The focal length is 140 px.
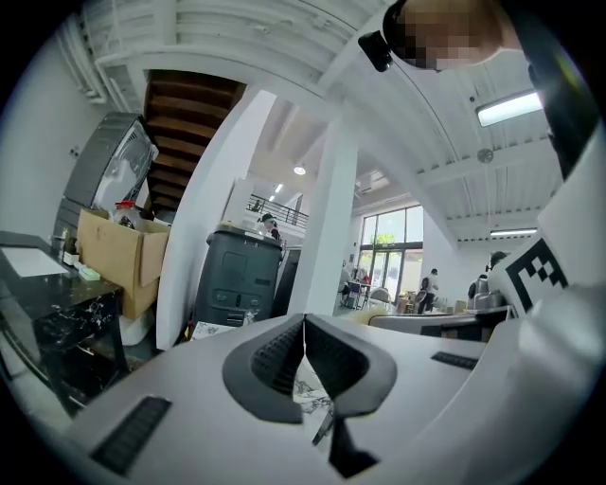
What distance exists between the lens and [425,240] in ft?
14.415

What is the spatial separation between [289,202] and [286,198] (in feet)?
0.729

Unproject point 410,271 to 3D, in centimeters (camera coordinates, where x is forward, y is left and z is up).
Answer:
(481.5, -422.2, -104.2)

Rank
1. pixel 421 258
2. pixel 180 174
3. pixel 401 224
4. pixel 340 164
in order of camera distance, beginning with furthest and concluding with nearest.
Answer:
1. pixel 401 224
2. pixel 421 258
3. pixel 180 174
4. pixel 340 164

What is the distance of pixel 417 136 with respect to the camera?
47.24 inches

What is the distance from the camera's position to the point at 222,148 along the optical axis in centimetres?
81.0

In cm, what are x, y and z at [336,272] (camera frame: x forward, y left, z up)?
(87.6, -21.1, -17.2)

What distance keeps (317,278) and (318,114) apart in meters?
1.523

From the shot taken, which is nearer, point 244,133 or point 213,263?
point 213,263

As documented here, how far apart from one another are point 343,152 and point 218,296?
136.2cm

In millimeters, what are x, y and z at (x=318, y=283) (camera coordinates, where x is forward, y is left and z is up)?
(818, -92, -227)

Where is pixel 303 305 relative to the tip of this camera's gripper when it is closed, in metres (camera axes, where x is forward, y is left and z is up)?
(0.696, 0.005, -0.304)

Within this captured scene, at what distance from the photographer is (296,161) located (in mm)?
5009

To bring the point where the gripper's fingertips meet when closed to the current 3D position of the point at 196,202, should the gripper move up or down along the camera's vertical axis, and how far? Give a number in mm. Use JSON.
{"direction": "up", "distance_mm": 316}

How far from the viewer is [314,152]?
4.453 m

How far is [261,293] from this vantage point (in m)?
0.984

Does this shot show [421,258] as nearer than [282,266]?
No

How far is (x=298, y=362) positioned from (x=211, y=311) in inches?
39.18

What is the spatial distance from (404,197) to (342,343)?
7101 mm

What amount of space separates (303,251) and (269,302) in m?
0.461

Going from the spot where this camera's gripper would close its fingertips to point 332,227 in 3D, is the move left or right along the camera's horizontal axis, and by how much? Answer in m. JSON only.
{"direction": "right", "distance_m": 0.178}

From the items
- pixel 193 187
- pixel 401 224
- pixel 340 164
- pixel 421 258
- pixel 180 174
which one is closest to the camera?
pixel 193 187

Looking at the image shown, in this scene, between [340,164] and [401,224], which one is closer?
[340,164]

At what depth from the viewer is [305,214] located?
6355mm

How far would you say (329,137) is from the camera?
3.679 feet

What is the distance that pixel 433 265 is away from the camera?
3.943 meters

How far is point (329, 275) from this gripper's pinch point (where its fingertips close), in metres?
0.772
